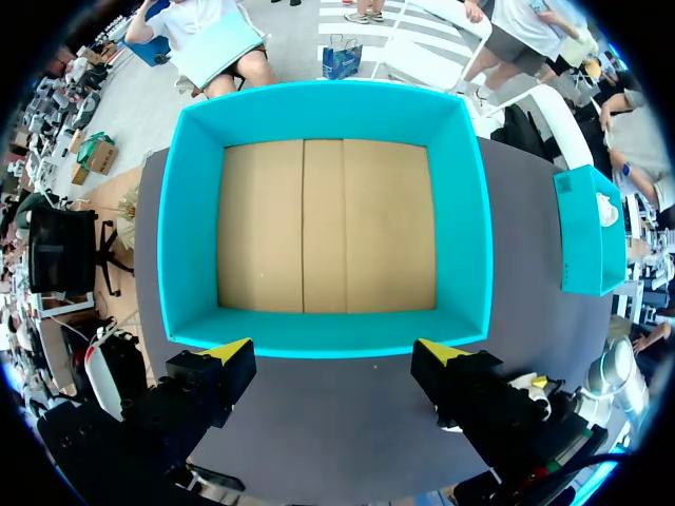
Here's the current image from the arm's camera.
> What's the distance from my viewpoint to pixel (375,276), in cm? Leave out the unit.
33.3
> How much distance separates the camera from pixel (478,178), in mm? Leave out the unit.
204
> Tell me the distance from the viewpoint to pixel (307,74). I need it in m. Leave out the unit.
1.117
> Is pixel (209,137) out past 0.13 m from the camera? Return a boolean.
true
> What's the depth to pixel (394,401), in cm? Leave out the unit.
34.0
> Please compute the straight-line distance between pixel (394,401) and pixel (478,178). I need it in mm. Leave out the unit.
382
